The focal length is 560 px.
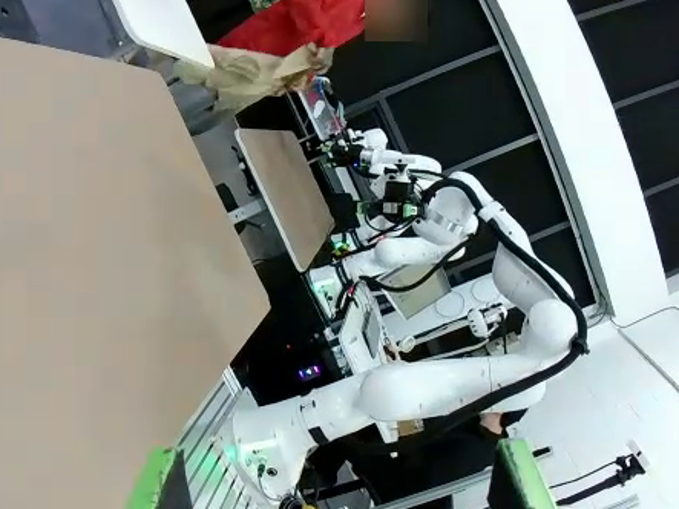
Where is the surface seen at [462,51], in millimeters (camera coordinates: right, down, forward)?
(944, -1592, 4077)

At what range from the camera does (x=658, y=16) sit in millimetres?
3740

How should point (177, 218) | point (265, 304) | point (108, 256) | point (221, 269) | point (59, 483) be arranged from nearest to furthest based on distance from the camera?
point (59, 483) → point (108, 256) → point (177, 218) → point (221, 269) → point (265, 304)

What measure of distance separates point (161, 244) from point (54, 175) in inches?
9.77

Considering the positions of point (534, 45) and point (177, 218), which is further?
point (534, 45)

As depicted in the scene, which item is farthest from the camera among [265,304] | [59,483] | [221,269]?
[265,304]

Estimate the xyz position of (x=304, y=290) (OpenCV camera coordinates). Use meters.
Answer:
(-0.135, 0.137, 2.120)

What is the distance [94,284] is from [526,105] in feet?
13.534

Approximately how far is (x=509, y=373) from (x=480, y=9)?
3722 millimetres

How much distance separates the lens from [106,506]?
1.609ft

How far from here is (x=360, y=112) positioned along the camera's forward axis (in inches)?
169.58

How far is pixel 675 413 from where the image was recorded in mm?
2853

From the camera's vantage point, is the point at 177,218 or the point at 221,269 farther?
the point at 221,269

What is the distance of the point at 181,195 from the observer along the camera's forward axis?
39.72 inches

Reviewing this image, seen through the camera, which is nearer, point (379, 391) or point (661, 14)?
point (379, 391)

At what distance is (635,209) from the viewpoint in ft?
13.526

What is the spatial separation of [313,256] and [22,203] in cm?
178.3

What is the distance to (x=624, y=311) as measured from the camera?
170.64 inches

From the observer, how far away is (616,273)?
4273mm

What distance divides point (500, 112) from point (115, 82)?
12.365 feet

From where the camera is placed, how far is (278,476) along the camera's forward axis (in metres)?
1.072

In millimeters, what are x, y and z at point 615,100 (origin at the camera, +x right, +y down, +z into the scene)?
(2188, -1268, 3968)

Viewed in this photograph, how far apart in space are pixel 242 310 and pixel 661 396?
3121 millimetres
